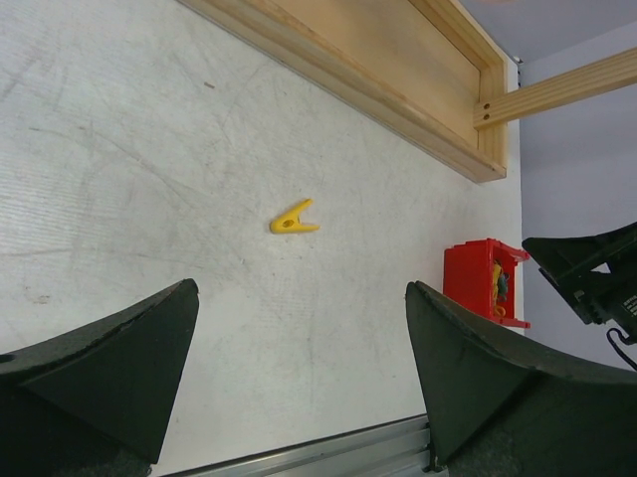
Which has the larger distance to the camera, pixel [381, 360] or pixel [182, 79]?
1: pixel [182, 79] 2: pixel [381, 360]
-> 2
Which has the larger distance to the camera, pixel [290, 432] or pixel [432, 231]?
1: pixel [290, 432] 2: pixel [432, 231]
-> 2
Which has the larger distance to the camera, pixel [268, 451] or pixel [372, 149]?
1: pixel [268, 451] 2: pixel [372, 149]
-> 2
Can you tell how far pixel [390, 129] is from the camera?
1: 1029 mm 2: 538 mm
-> 2
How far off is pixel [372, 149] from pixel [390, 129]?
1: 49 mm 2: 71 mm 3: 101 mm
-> 1
